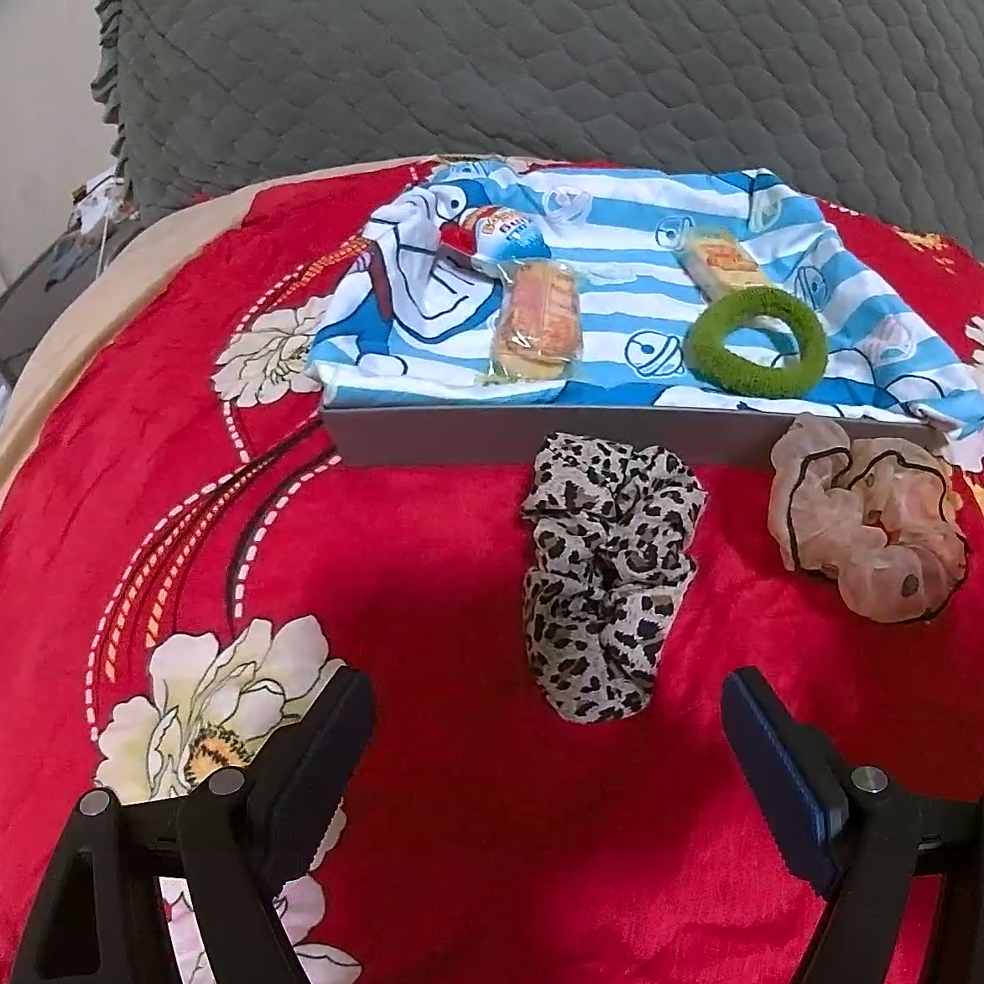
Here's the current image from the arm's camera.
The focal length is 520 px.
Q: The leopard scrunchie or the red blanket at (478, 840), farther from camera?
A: leopard scrunchie
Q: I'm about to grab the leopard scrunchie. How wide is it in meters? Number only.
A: 0.056
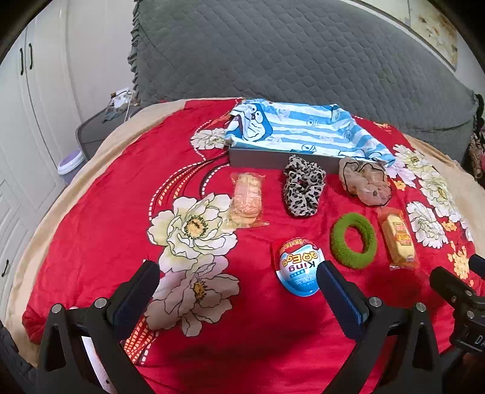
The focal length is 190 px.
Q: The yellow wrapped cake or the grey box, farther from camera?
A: grey box
